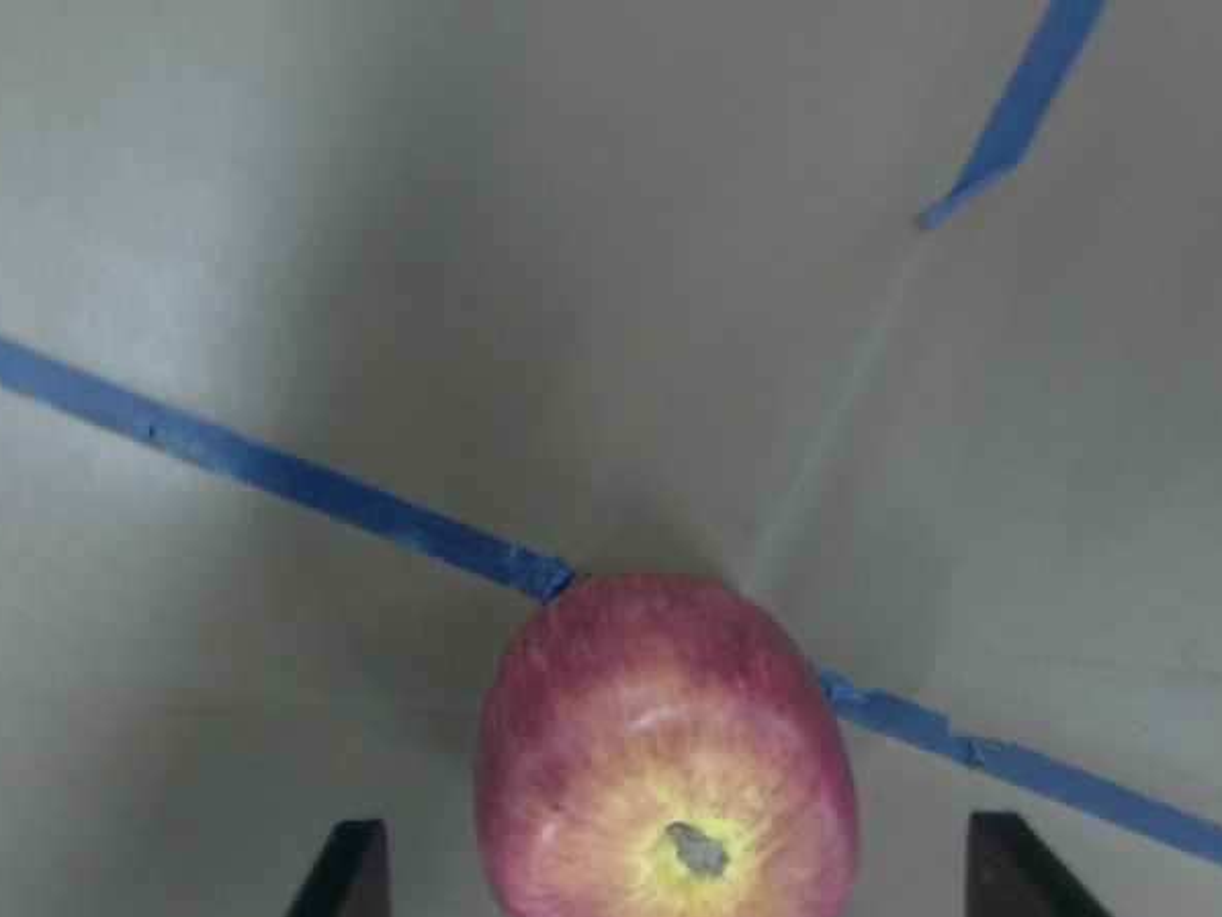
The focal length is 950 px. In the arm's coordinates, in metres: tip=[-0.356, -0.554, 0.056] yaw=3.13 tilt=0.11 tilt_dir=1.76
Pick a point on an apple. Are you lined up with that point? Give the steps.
Apple: at (666, 793)
Spot straight below the gripper: (670, 835)
Gap right in the picture ~ -0.002 m
Gap up in the picture ~ 0.013 m
Picture right, in the arm's axes = (cos(yaw), sin(yaw)) = (cos(3.13), sin(3.13)) = (-1.000, 0.012)
Picture up, in the arm's axes = (-sin(yaw), cos(yaw)) = (-0.012, -1.000)
Move = gap right * picture right + gap up * picture up = -0.002 * (-1.000, 0.012) + 0.013 * (-0.012, -1.000) = (0.002, -0.013) m
Target = tip + move = (-0.356, -0.554) + (0.002, -0.013) = (-0.354, -0.567) m
Distance to move = sqrt(0.002**2 + (-0.013)**2) = 0.013 m
Lined up (within 0.02 m)? 0.013 < 0.02, so yes
